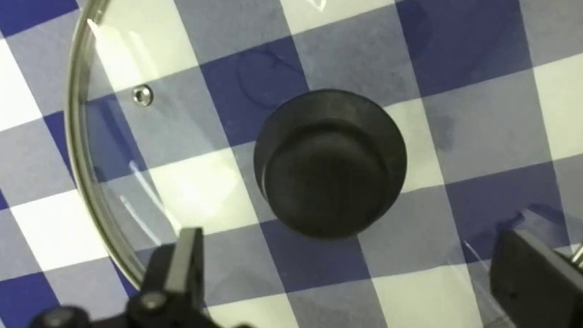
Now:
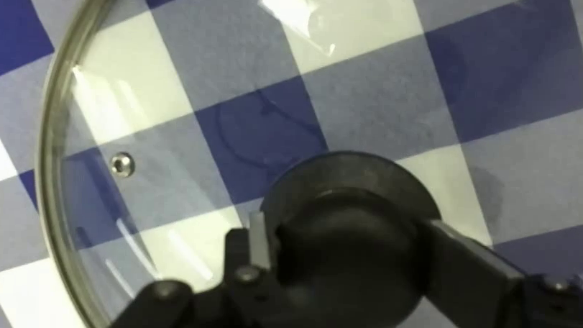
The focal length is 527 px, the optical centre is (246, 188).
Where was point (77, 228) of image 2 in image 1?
[95, 167]
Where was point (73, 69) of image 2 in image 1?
[95, 24]
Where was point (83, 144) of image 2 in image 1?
[102, 91]
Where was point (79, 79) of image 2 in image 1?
[98, 36]
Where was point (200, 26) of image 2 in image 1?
out of view
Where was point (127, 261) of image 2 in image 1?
[138, 194]
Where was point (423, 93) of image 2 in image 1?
[392, 54]
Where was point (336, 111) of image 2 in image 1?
[320, 67]
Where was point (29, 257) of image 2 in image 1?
[52, 190]
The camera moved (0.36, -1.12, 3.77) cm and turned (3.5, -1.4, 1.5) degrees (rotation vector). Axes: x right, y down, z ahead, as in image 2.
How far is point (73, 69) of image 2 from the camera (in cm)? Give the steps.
Same point in image 1: (95, 24)
Lens distortion: small
Without the rotation = (95, 24) rotated by (-3.5, 1.4, -1.5) degrees = (107, 63)
Disparity in x = 107 - 73 = 34 px
Pixels from centre = 107 - 246 = -139 px
Depth = (focal length * move right - pixels from centre * move ahead) / disparity = (527 * 0.36 - (-139) * 3.77) / 34 = (189.72 - (-524.03)) / 34 = 713.75 / 34 = 21.0 cm
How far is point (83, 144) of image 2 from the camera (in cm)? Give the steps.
Same point in image 1: (102, 91)
Lens distortion: small
Without the rotation = (102, 91) rotated by (-3.5, 1.4, -1.5) degrees = (115, 128)
Disparity in x = 115 - 83 = 32 px
Pixels from centre = 115 - 246 = -131 px
Depth = (focal length * move right - pixels from centre * move ahead) / disparity = (527 * 0.36 - (-131) * 3.77) / 32 = (189.72 - (-493.87)) / 32 = 683.59 / 32 = 21.4 cm
